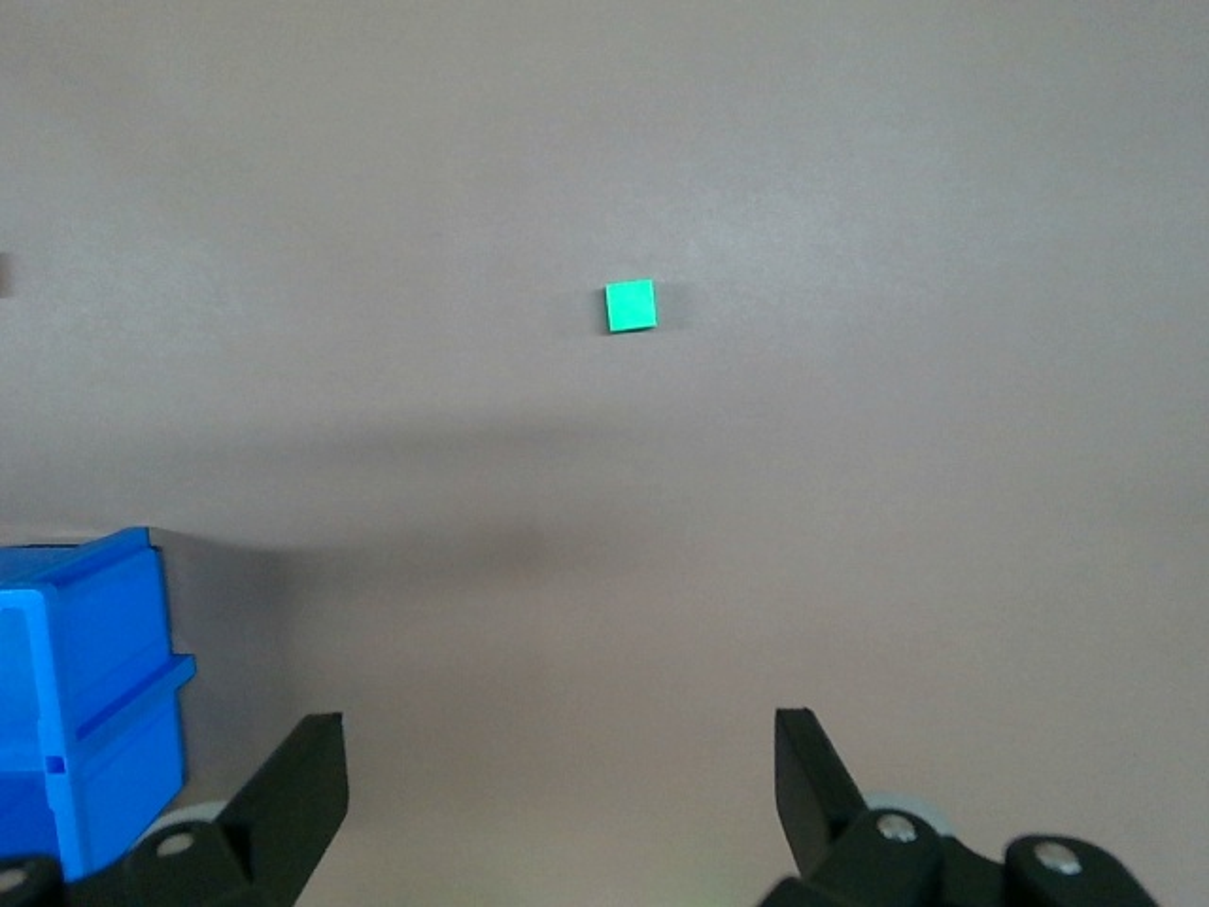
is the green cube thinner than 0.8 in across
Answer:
No.
